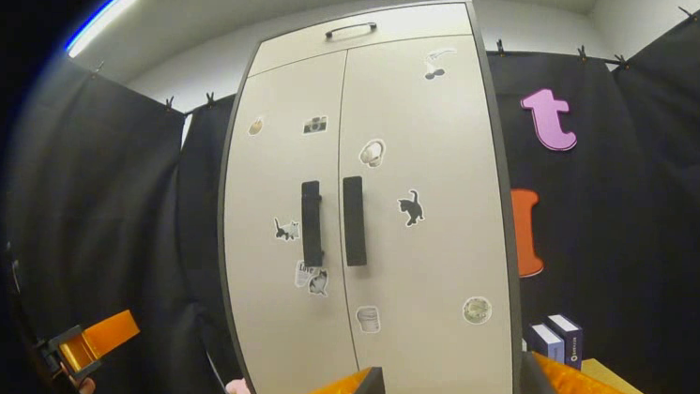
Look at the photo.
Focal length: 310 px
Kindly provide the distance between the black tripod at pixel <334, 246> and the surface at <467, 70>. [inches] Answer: No black tripod in view, so I can't say.
